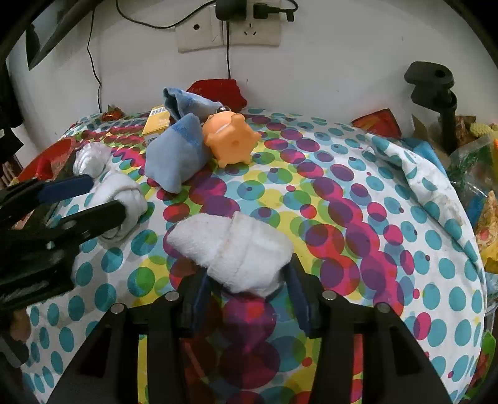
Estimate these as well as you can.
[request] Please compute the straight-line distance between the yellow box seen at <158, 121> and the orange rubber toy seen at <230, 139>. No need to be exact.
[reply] Close to 3 in.
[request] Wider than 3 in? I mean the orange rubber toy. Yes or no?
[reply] No.
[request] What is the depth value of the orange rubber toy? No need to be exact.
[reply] I'd say 6 in.
